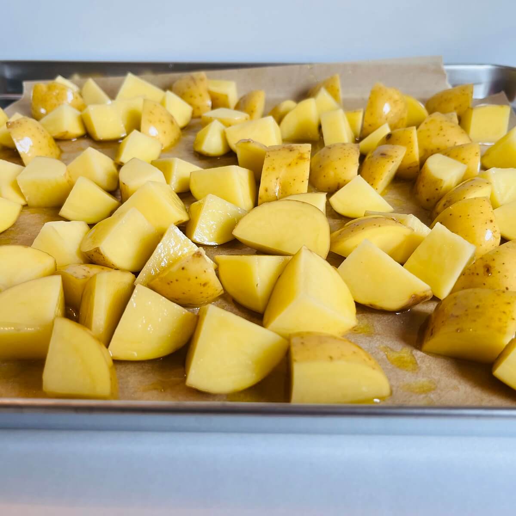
What distance separates the point at (406,382) from the camera in millimetres? Reply in plain English. -> About 307 millimeters from the camera.
Could you tell me how far apart the potato near (230,353) and the point at (249,385) really are in millimetres? Reply in plain English. -> 15 millimeters
How far back from the lens is the potato chunk near (334,371) in millimetres? Reply in plain English. -> It's about 288 millimeters away.
In this picture, how far from the camera is the potato near (230,353) in millimetres? Reply in plain English. -> It's roughly 301 millimeters from the lens.
